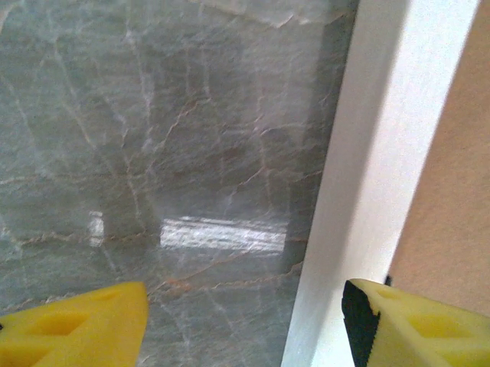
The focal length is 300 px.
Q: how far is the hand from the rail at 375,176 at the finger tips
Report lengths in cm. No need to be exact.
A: About 6 cm
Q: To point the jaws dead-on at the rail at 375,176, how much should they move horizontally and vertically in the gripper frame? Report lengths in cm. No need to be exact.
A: 4 cm to the right; 3 cm up
